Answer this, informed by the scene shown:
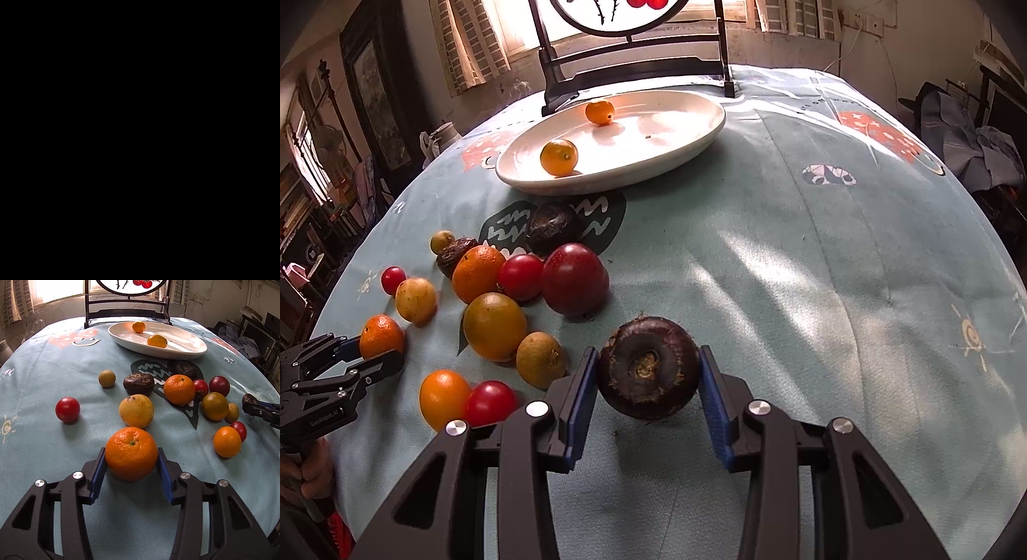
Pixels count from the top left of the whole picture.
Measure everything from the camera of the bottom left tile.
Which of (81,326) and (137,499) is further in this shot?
(81,326)

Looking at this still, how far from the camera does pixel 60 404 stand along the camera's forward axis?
5.02 inches

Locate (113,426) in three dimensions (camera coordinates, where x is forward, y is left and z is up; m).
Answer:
(0.148, 0.031, -0.008)

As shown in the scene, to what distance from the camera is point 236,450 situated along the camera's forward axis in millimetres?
121

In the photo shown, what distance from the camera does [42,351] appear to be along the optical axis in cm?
23.0

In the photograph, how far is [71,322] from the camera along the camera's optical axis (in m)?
0.43

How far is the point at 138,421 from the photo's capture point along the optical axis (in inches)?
5.20

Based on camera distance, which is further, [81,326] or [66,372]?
[81,326]

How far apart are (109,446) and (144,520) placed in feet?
0.24

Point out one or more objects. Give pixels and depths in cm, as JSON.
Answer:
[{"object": "cloth", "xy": [34, 452], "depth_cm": 11.2}]

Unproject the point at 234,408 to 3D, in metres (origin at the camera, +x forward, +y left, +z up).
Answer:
(0.161, -0.141, 0.016)

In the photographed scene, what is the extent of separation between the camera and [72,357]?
224 millimetres

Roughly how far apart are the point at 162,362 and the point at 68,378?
177 mm

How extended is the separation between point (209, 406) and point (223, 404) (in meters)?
0.02

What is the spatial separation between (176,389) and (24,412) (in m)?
0.22

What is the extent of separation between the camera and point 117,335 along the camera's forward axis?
28.9 cm

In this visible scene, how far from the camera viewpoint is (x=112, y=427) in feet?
0.48

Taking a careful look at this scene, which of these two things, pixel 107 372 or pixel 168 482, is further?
pixel 107 372
